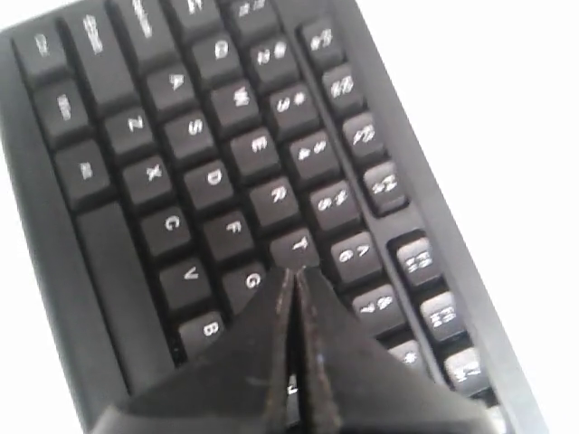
[request] How far is the spot at pixel (269, 185) away from the spot at pixel (124, 313) in mm? A rough figure will do.
[reply] About 63 millimeters apart.
[request] How far is the spot at pixel (508, 376) away from the spot at pixel (393, 268) in mm? A rough figure will do.
[reply] About 48 millimeters apart.
[request] How far is the spot at pixel (261, 82) away from the spot at pixel (187, 64) in mm? A rough figure will do.
[reply] About 27 millimeters apart.
[request] How far does the camera sit from the spot at pixel (508, 376) in mm? A rough figure will do.
[reply] Close to 143 millimeters.
[request] What's the distance to the spot at pixel (187, 64) from the camera position in mm? A rough figure will do.
[reply] Its depth is about 158 millimeters.
[request] How much distance separates the camera from the spot at pixel (393, 268) in mm? A rough figure will do.
[reply] 149 millimeters or so.
[request] Give me the depth of the spot at pixel (269, 185). Report lengths in mm. A rough figure will do.
[reply] The depth is 150 millimeters.
[request] How far back from the lens is the spot at pixel (319, 190) in mm? A rough figure will do.
[reply] Roughly 151 millimeters from the viewpoint.
